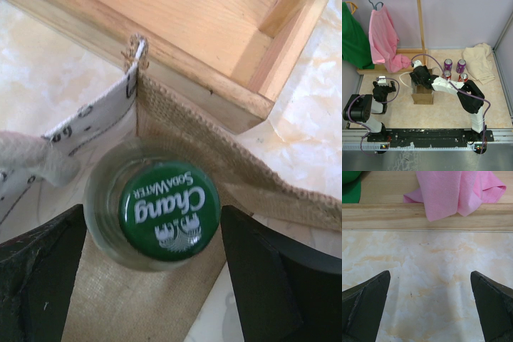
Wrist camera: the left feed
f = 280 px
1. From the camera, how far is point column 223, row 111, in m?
0.220
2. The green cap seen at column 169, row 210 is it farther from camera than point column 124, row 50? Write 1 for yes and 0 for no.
0
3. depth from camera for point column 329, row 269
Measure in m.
0.068
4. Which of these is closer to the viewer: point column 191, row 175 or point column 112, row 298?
point column 191, row 175
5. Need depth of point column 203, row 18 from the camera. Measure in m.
0.254
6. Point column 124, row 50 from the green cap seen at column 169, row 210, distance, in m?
0.173
